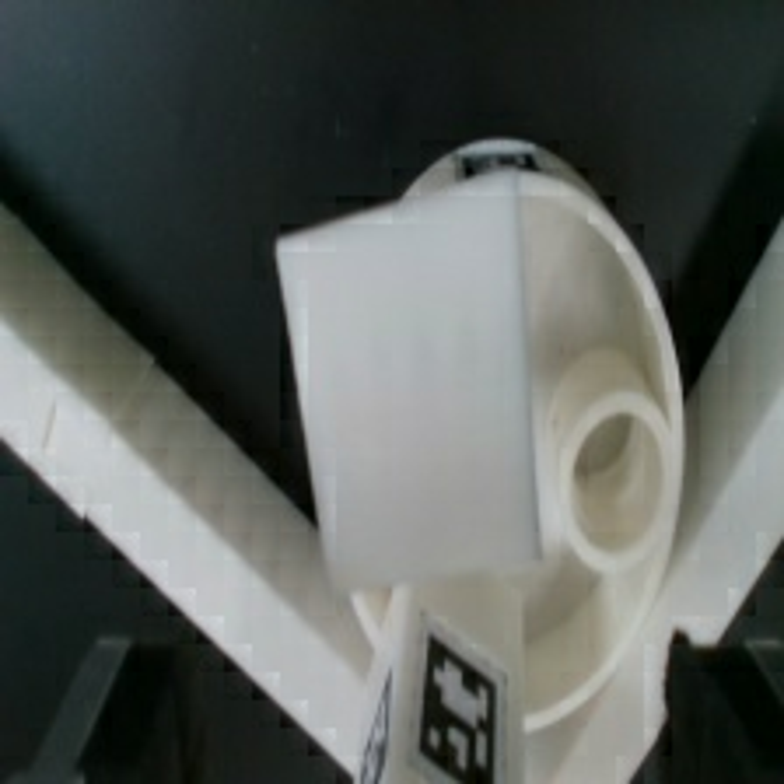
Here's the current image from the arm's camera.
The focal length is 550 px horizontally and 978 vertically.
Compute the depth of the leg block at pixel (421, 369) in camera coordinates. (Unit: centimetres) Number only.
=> 8.1
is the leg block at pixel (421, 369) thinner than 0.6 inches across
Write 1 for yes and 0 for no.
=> 0
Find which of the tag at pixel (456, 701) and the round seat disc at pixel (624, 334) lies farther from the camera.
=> round seat disc
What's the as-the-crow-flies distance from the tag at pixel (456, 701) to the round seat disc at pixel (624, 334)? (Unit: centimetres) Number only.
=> 7.8
